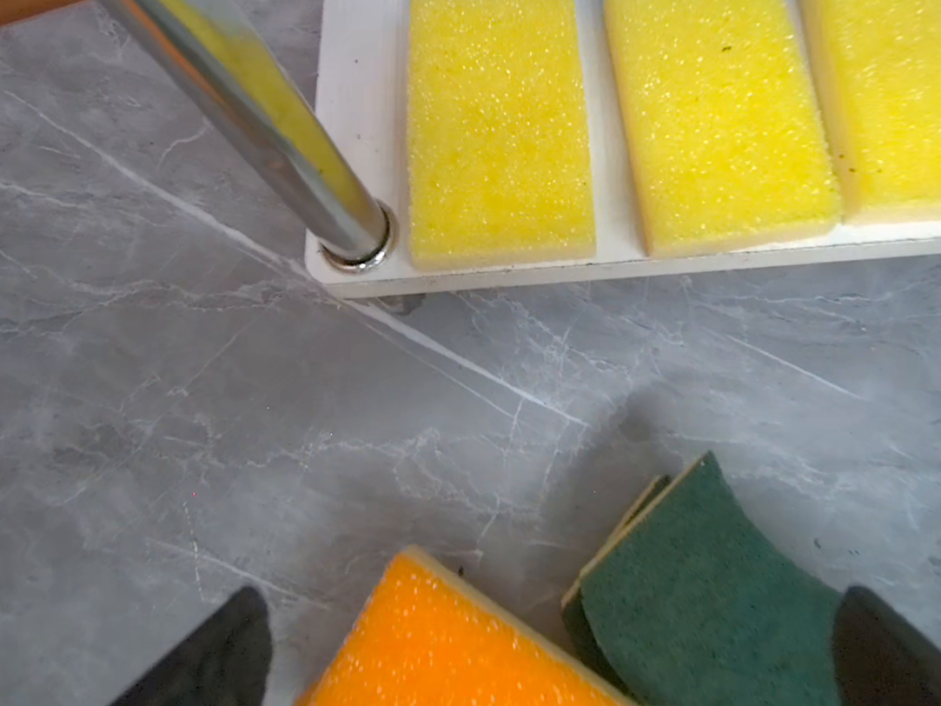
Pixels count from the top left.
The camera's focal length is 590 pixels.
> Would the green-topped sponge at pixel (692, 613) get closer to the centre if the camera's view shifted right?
Yes
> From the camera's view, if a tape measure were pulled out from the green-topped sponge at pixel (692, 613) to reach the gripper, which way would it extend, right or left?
Left
